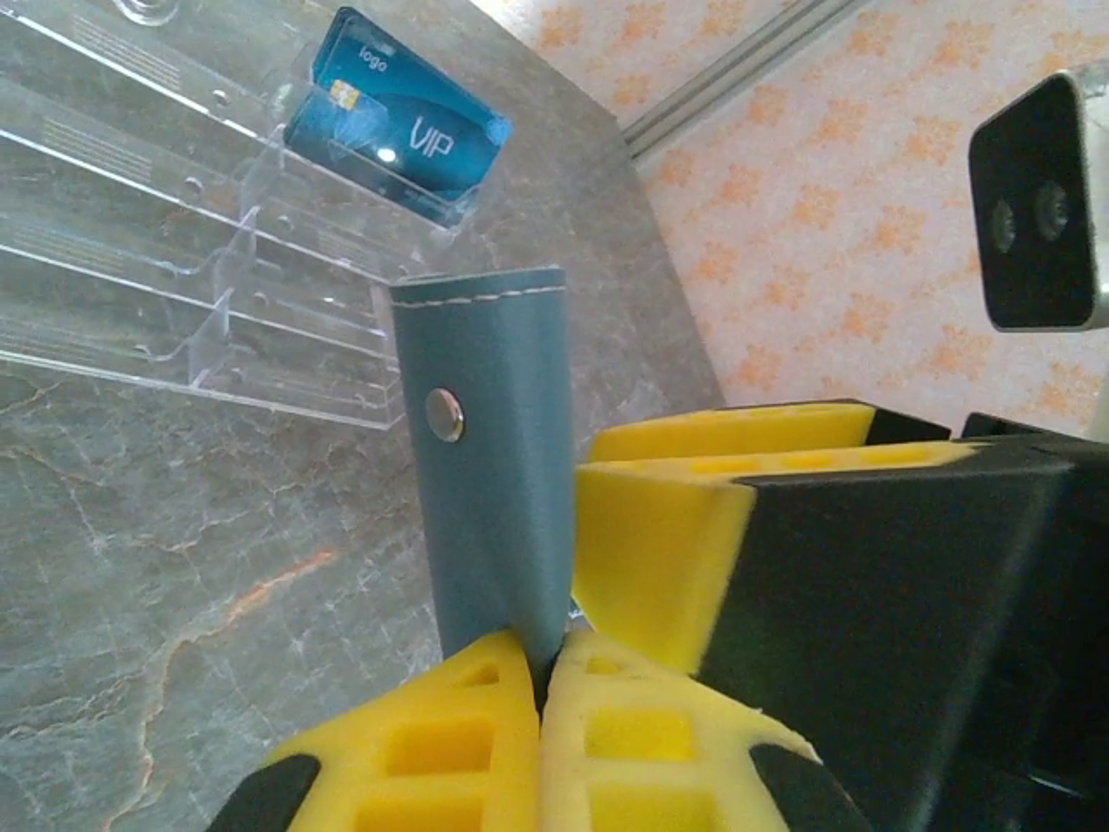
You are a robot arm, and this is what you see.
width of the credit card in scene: 0.057 metres
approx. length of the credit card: 0.089 metres
